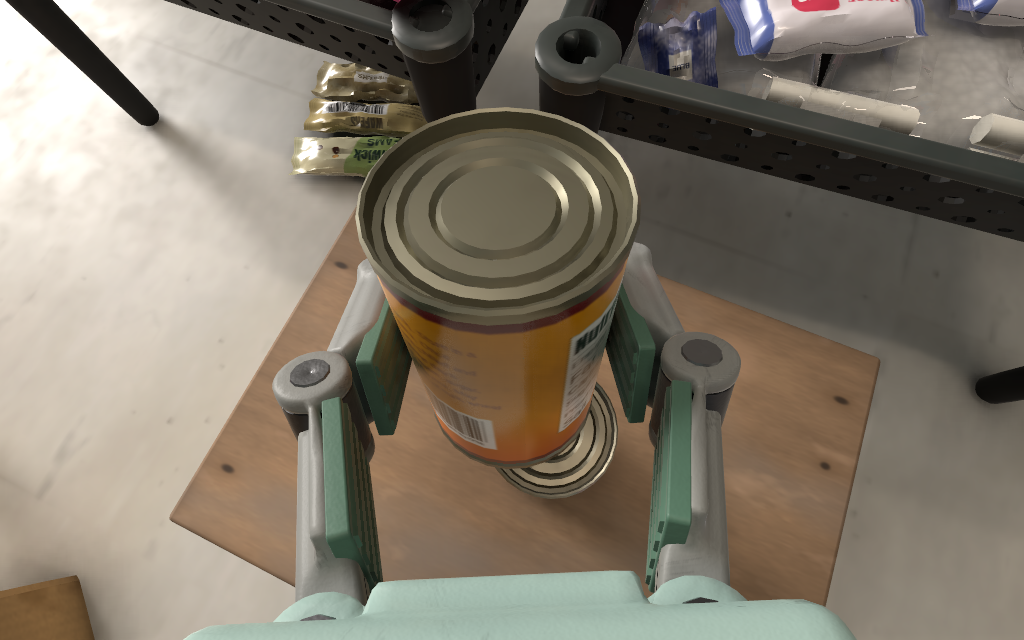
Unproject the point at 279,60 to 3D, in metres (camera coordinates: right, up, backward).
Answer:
(-0.254, 0.284, -0.557)

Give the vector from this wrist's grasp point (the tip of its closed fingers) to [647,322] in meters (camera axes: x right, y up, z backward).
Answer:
(0.031, -0.003, 0.025)

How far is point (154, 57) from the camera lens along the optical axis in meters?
0.56

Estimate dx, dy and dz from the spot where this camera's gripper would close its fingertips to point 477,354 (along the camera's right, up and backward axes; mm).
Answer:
(-5, -9, 42)

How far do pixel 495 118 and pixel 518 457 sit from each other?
91mm

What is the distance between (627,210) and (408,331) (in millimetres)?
49

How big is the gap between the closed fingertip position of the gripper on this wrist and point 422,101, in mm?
204

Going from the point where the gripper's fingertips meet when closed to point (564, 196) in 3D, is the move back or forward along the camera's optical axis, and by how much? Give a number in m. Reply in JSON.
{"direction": "back", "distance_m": 0.038}

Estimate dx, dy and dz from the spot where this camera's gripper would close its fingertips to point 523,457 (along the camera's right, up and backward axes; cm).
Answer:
(0.5, -4.2, -1.1)

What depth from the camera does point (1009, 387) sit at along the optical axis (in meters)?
0.39

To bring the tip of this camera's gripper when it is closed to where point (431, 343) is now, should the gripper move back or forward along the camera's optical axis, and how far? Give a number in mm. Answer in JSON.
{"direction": "back", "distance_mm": 39}

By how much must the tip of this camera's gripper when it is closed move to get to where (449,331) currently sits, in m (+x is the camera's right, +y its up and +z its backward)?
(-0.009, -0.004, 0.047)

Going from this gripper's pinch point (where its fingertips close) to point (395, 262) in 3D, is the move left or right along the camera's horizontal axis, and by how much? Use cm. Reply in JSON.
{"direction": "left", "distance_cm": 1.9}

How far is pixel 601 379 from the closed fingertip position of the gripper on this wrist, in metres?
0.17

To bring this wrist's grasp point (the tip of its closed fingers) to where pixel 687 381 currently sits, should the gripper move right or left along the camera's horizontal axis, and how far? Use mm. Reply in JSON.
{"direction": "right", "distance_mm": 35}

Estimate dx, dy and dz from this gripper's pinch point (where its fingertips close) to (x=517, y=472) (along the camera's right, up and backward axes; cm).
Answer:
(0.4, -6.2, -6.2)

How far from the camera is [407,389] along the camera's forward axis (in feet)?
0.97

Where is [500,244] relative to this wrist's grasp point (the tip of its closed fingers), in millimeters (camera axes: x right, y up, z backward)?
(-1, 11, 44)

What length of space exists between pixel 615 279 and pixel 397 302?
0.04 metres

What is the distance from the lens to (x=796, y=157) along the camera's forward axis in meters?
0.26
